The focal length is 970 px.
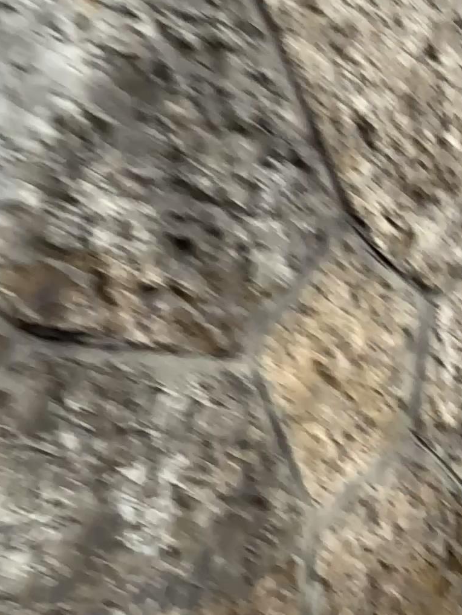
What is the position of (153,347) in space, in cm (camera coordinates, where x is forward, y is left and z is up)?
(112, 9, -4)

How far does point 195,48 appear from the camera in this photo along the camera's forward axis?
1116mm

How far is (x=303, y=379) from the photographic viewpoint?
47.9 inches

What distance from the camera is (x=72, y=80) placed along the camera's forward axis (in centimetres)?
106

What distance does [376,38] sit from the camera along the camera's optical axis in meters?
1.23

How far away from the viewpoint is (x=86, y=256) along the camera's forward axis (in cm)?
108

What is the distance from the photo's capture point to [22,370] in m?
1.06

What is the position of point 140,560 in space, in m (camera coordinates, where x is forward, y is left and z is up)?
(1.15, 0.10, -0.29)

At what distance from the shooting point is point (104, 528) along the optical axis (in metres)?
1.13

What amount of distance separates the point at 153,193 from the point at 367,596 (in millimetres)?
584

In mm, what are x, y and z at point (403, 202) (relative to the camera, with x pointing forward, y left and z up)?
(1266, -228, 138)

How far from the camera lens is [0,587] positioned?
3.54 ft

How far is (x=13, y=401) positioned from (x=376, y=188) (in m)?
0.52

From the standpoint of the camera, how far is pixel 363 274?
1.25 metres
